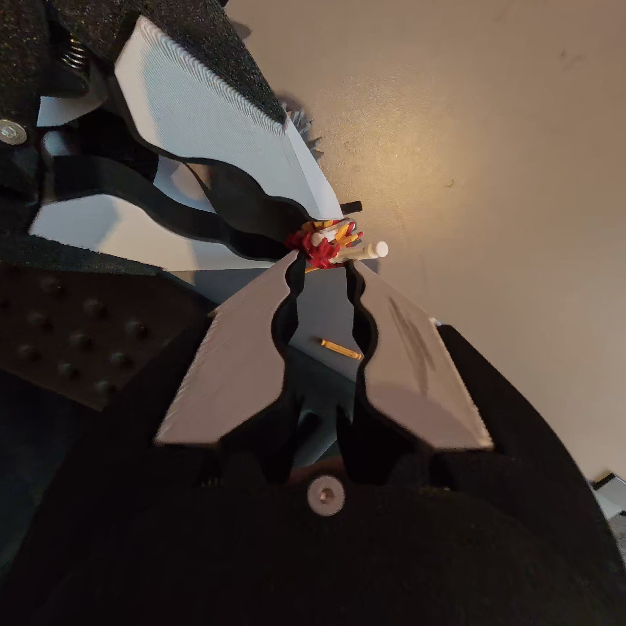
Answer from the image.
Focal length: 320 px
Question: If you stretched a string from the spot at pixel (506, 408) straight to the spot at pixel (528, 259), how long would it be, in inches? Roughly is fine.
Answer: Roughly 5 in.

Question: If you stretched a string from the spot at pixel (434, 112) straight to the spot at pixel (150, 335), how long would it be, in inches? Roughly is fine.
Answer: Roughly 7 in.

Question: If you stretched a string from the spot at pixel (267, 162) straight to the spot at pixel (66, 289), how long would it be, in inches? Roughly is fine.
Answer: Roughly 5 in.

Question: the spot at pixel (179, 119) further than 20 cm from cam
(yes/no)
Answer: No.

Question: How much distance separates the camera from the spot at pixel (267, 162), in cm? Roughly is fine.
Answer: Roughly 10 cm.

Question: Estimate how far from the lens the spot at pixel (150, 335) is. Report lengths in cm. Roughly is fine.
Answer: Roughly 18 cm.

